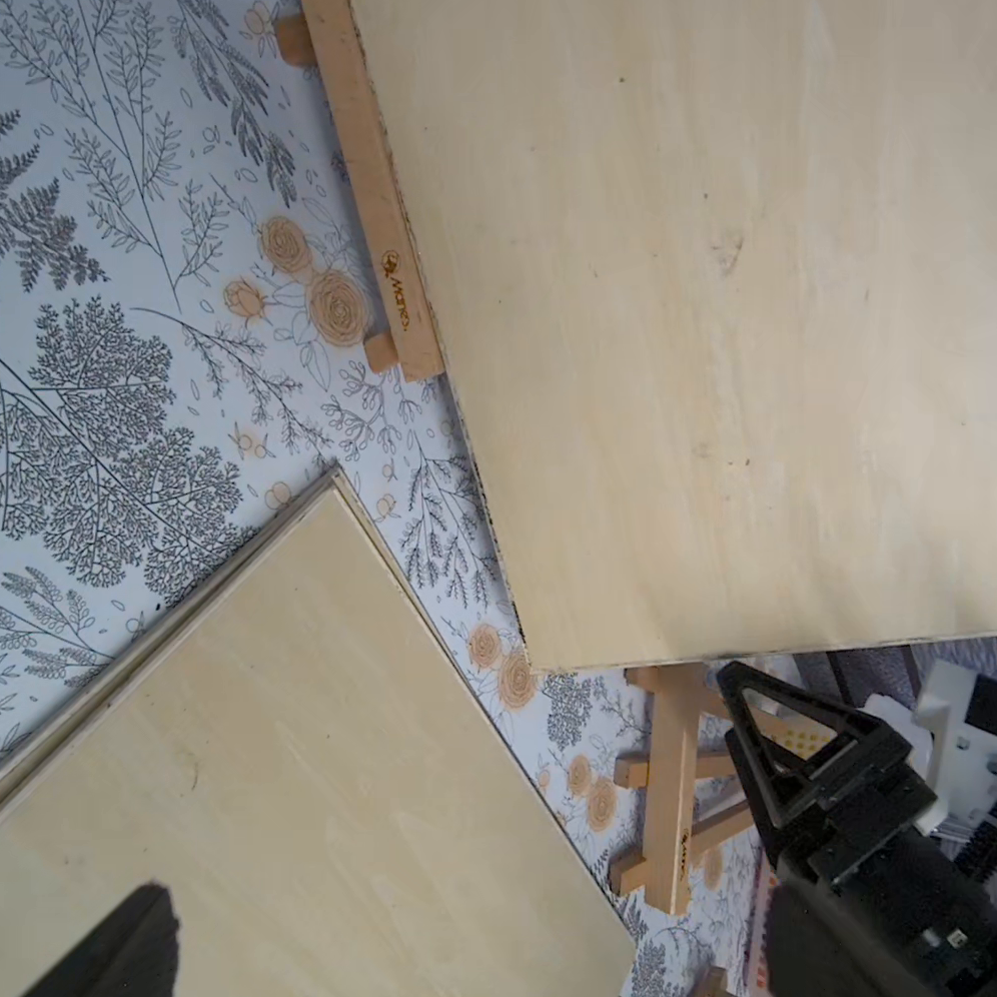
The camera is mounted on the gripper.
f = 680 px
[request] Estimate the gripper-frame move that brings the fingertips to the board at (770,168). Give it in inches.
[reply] right by 5.1 inches, up by 3.4 inches, forward by 10.2 inches
